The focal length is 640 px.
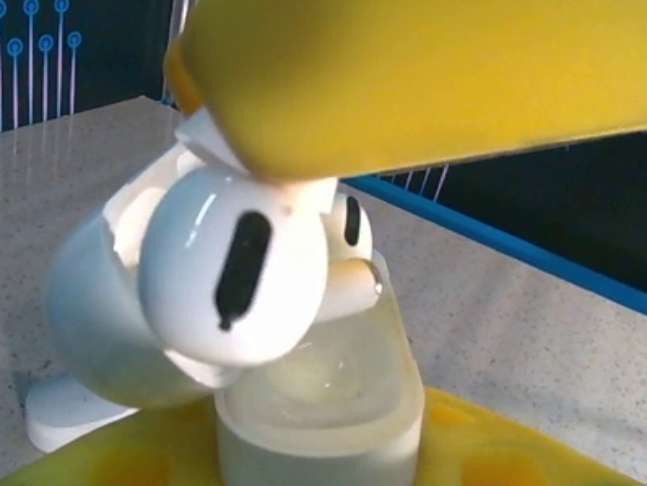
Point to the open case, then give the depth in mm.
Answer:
[317,438], 58 mm

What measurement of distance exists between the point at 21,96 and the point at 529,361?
21.30 inches

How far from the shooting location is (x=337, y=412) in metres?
0.061

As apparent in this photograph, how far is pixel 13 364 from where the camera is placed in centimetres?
37.9

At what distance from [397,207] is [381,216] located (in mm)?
76

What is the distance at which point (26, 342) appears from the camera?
1.301 feet

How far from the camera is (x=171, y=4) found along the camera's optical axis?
29.86 inches

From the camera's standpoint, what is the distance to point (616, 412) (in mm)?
470

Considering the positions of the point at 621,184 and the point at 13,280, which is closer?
the point at 13,280

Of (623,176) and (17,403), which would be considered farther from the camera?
(623,176)

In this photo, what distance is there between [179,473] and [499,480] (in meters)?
0.034

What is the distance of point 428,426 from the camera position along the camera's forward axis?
0.073 metres

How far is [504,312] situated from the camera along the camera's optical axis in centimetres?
54.8

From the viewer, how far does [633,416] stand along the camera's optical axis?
1.538ft

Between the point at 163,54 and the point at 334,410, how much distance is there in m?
0.797

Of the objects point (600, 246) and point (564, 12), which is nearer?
point (564, 12)

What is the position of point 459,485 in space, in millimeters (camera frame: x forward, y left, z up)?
(65, -13, -24)

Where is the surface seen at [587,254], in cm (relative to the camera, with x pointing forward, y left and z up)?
(66.8, -27.5, -1.1)
